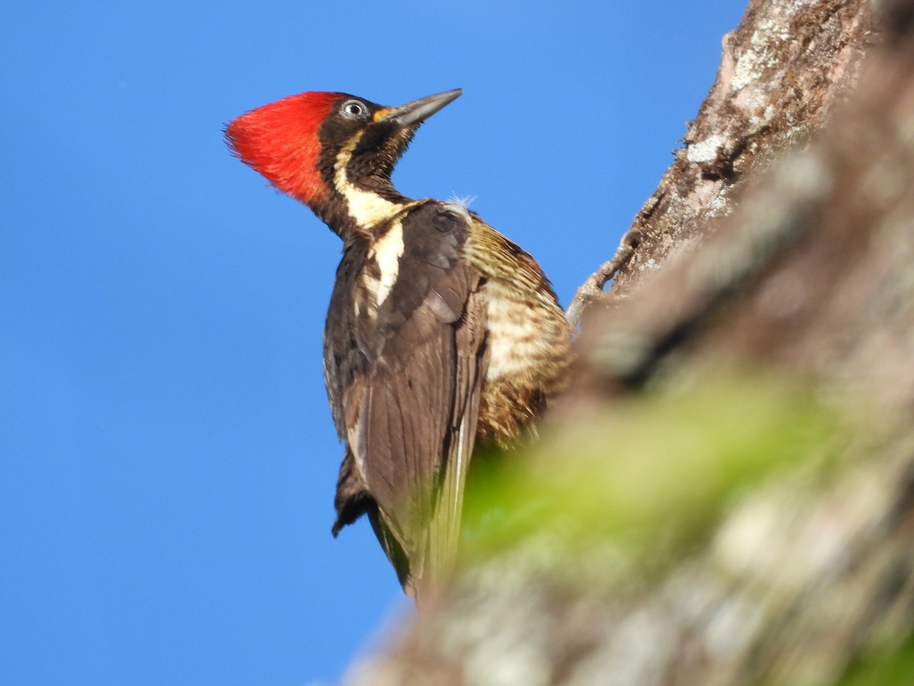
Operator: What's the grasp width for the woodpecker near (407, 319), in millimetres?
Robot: 100
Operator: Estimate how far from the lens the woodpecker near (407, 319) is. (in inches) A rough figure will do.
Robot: 26
